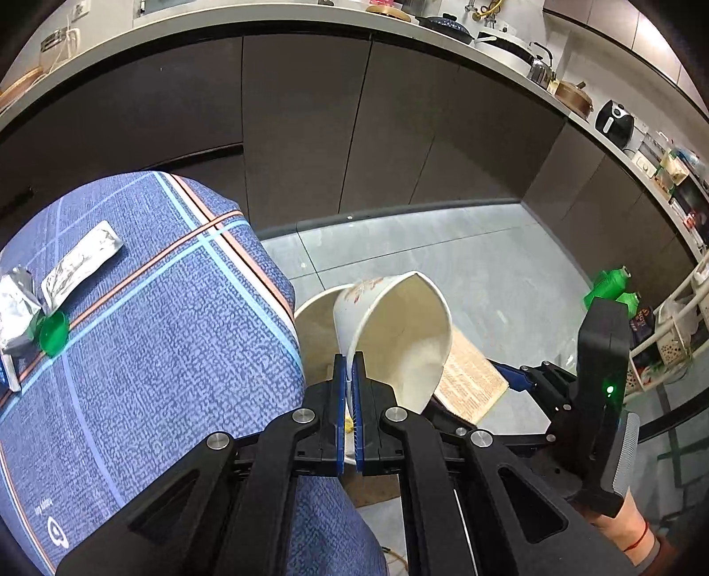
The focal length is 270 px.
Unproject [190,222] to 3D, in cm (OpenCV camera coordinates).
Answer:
(-13.2, -6.3, 19.4)

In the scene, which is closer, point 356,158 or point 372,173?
point 356,158

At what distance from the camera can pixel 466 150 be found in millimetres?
967

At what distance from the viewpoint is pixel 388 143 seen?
0.82m

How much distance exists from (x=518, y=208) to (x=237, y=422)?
194.0 cm

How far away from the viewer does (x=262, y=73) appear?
469 mm

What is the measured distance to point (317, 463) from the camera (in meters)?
0.06

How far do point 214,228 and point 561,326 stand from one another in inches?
55.00

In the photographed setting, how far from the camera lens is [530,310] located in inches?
40.00

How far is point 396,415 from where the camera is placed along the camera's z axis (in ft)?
0.25

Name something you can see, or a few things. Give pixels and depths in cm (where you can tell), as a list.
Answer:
- bench (146, 354): 13.1 cm
- small green cap (53, 330)

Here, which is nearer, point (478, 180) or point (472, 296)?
point (472, 296)

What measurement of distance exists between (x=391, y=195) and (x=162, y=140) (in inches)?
33.60

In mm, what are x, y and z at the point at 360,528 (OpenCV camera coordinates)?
(8, 154, 134)

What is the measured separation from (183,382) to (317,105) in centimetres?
75.0

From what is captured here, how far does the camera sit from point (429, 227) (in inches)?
46.02

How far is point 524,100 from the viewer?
2.566 feet

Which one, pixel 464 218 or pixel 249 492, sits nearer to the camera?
pixel 249 492
